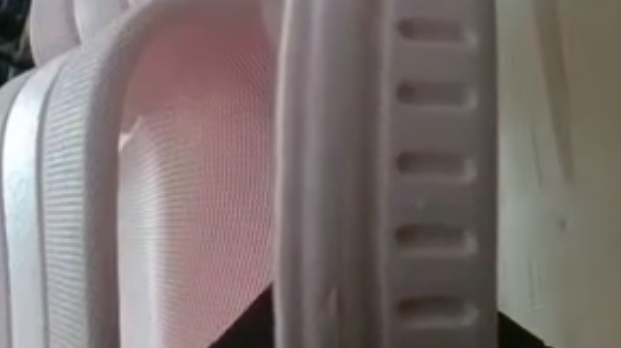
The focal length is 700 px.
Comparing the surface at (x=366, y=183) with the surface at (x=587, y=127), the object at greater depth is the surface at (x=587, y=127).
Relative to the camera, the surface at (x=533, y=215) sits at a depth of 30.5 cm.
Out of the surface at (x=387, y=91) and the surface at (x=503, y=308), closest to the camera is the surface at (x=387, y=91).
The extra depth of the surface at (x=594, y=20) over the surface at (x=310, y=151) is 22.4 cm.
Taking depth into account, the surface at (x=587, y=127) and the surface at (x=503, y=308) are 8.8 cm apart.
